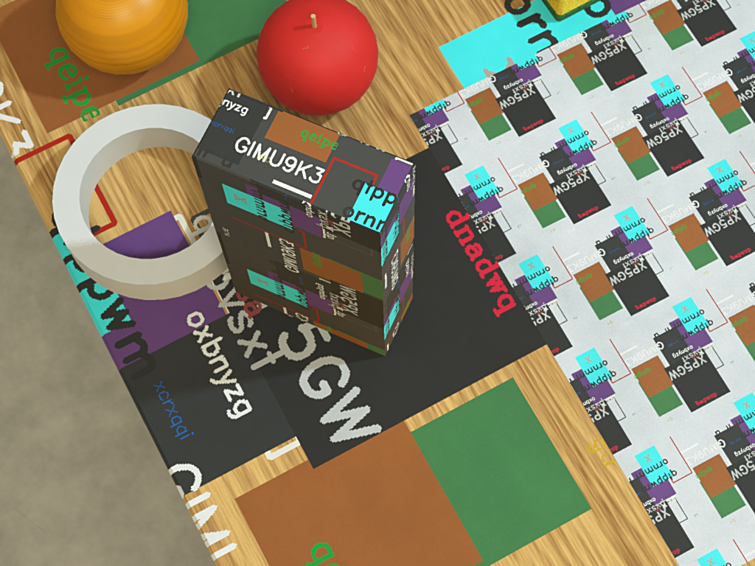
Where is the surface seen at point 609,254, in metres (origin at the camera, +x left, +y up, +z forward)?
(-0.124, 0.015, 0.761)

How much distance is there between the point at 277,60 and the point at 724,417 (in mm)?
297

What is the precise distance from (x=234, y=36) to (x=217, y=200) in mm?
206

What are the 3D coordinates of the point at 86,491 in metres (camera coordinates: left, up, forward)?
(0.345, -0.247, 1.681)

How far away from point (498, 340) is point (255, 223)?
6.67 inches

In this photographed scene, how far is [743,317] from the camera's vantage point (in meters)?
0.748

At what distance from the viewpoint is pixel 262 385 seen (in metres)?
0.740

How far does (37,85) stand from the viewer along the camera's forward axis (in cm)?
80.2

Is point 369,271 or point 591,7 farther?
point 591,7

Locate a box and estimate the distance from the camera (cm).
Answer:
(310, 219), 60.2 cm

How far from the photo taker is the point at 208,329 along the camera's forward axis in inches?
29.55

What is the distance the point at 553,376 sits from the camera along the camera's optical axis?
0.739 metres

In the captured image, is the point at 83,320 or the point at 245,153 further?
the point at 83,320

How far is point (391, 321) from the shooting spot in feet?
2.340

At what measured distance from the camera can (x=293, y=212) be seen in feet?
1.982

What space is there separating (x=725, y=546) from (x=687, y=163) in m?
0.209

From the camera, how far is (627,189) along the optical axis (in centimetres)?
77.4

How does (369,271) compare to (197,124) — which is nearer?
(369,271)
